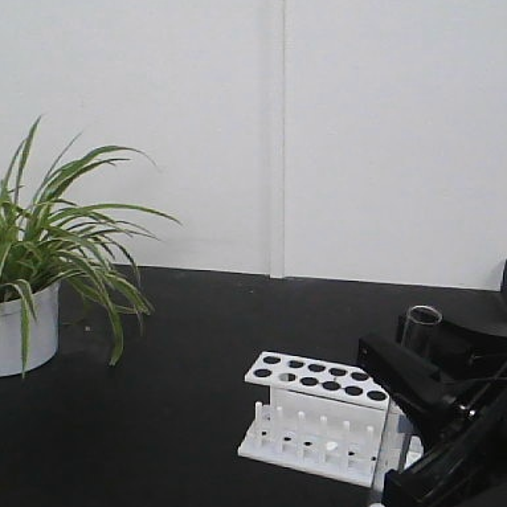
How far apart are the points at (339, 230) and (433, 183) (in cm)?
19.8
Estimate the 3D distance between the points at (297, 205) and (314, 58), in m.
0.271
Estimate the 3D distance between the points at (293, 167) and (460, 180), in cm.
30.9
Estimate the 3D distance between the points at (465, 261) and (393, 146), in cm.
26.2
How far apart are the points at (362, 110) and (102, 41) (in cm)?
50.1
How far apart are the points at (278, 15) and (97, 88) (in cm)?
37.7
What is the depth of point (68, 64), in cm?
124.4
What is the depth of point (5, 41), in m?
1.251
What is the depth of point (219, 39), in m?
1.172
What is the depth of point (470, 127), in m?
1.161
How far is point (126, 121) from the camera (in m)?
1.268
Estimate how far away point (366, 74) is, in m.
1.148
